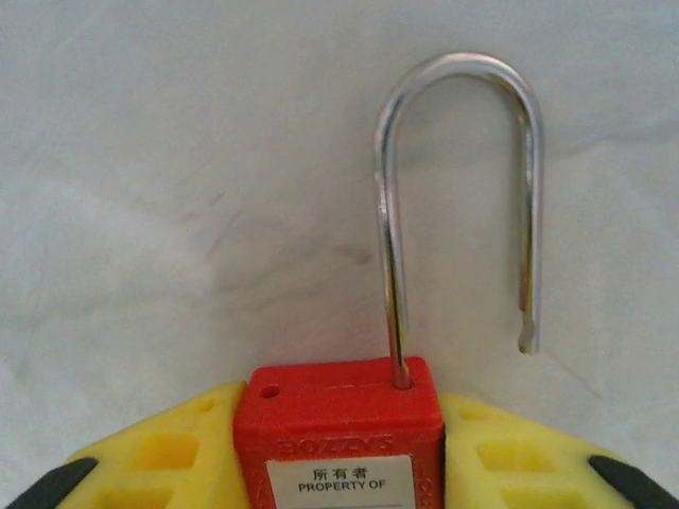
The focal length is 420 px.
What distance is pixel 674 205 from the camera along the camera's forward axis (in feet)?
0.25

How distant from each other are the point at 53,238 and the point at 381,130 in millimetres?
71

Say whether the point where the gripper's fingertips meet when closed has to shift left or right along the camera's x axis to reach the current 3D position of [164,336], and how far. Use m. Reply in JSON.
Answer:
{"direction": "left", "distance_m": 0.040}

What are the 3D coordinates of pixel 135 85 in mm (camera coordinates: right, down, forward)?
(-36, -31, 74)

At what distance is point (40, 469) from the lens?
11.3 centimetres

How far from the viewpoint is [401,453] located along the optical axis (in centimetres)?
7.4

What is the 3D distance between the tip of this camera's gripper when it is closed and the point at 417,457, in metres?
0.02

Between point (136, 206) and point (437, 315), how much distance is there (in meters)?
0.07

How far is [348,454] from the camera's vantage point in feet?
0.24

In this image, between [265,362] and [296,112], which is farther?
[265,362]

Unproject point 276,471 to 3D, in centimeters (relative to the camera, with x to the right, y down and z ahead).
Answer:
(-1.1, 4.0, 7.7)

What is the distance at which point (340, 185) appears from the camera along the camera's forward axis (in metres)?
0.08

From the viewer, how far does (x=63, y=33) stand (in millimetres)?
72

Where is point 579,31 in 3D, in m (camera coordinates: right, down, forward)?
(0.040, -0.036, 0.067)

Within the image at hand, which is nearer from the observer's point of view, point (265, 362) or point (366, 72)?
point (366, 72)

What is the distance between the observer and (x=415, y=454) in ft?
0.24

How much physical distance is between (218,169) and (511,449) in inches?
2.86

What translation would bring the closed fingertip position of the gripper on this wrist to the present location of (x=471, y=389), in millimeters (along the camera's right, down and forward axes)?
(30, -5, 1)

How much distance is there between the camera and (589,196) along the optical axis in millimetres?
76

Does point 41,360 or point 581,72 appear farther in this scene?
point 41,360

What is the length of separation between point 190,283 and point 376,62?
0.06m

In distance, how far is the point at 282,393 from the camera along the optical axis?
0.274 feet

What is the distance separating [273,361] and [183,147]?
0.05m

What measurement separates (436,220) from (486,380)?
4.0 cm
